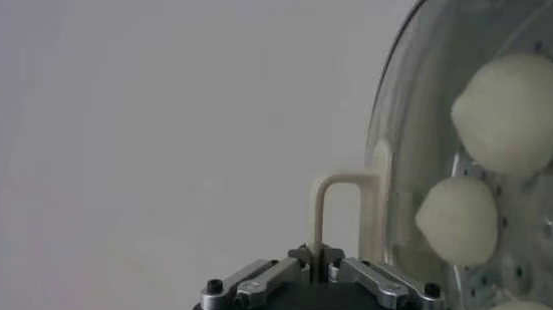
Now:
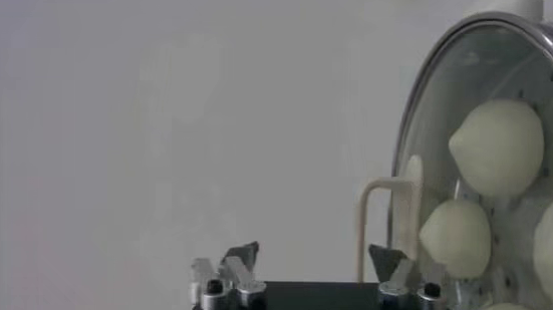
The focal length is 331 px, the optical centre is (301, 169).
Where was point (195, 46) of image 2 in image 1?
[126, 11]
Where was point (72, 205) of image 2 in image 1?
[4, 211]
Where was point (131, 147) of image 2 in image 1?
[66, 139]
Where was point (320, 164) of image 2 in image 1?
[288, 140]
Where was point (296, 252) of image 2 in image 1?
[269, 241]
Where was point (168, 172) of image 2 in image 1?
[113, 164]
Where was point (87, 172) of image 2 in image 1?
[17, 172]
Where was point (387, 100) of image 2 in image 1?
[360, 61]
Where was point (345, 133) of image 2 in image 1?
[314, 104]
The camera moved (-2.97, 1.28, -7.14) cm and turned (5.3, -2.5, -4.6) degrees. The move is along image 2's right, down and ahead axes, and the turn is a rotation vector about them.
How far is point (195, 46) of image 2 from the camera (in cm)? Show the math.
Same point in image 1: (126, 11)
Lens distortion: small
Corrected for the turn = (126, 11) rotated by (-5.3, 2.5, 4.6) degrees = (162, 38)
Parallax in x = 162 − 195 = -33 px
Pixels from centre = 162 − 301 = -139 px
Depth = (focal length × move right − pixels from centre × move ahead) ÷ parallax = (331 × (-2.97) − (-139) × (-7.14)) ÷ (-33) = (-983.07 − 992.46) ÷ (-33) = -1975.53 ÷ (-33) = 59.9 cm
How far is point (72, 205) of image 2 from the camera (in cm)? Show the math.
Same point in image 1: (4, 211)
Lens distortion: small
Corrected for the turn = (4, 211) rotated by (-5.3, 2.5, 4.6) degrees = (22, 217)
Parallax in x = 22 − 72 = -50 px
Pixels from centre = 22 − 301 = -279 px
Depth = (focal length × move right − pixels from centre × move ahead) ÷ parallax = (331 × (-2.97) − (-279) × (-7.14)) ÷ (-50) = (-983.07 − 1992.06) ÷ (-50) = -2975.13 ÷ (-50) = 59.5 cm
